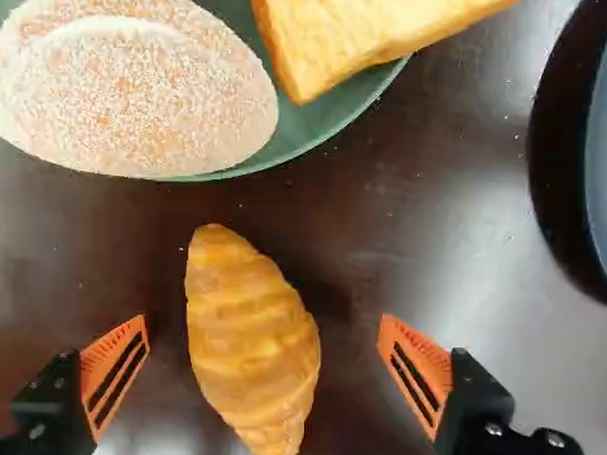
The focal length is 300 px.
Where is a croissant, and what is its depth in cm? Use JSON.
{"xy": [251, 345], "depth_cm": 14.1}
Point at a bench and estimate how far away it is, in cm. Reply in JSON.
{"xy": [13, 252], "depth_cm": 16.3}
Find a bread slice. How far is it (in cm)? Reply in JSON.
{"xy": [377, 4], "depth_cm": 11.7}
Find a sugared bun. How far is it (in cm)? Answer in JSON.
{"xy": [131, 80], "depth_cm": 9.3}
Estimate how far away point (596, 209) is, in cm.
17.2
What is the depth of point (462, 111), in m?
0.166
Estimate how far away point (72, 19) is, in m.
0.089
